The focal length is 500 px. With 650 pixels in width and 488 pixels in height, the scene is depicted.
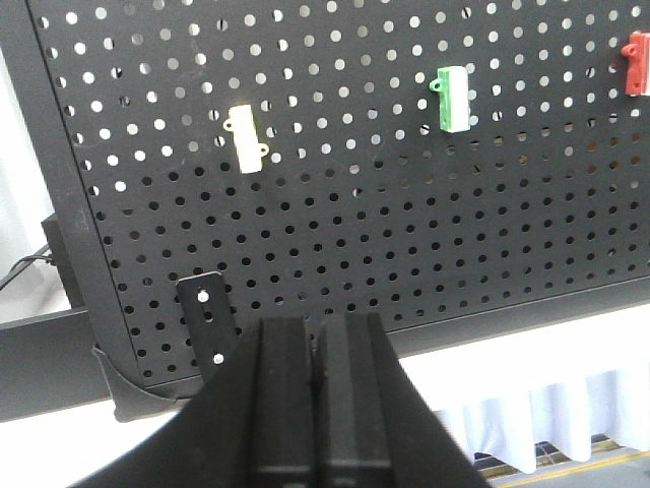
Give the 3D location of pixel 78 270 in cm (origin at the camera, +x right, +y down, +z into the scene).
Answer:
(-14.8, 3.1, 31.9)

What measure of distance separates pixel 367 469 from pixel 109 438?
33.2 centimetres

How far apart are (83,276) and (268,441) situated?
0.283 metres

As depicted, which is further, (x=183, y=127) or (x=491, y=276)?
(x=491, y=276)

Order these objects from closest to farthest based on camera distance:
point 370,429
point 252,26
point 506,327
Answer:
1. point 370,429
2. point 252,26
3. point 506,327

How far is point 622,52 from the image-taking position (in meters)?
0.323

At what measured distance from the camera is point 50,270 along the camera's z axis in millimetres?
526

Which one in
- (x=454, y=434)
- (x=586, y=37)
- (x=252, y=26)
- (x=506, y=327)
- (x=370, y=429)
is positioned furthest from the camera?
(x=454, y=434)

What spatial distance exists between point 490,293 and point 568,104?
0.138 metres

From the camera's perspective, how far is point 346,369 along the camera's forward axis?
0.089 meters

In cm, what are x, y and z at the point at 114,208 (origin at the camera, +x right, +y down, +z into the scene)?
(-12.3, -0.8, 31.2)

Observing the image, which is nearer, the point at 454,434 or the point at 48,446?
the point at 48,446

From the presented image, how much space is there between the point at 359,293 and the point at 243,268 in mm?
82

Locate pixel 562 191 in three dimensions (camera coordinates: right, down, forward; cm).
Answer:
(17.1, -2.1, 34.7)

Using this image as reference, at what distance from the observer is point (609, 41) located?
0.326 m

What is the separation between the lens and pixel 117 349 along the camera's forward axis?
0.336 metres

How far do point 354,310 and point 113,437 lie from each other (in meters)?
0.185

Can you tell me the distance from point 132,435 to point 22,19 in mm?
268

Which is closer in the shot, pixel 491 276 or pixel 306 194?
pixel 306 194

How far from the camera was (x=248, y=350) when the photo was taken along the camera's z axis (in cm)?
9.6

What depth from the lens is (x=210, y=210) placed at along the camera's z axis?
0.320 meters

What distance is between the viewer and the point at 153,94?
0.980ft

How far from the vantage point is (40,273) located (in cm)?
52.0
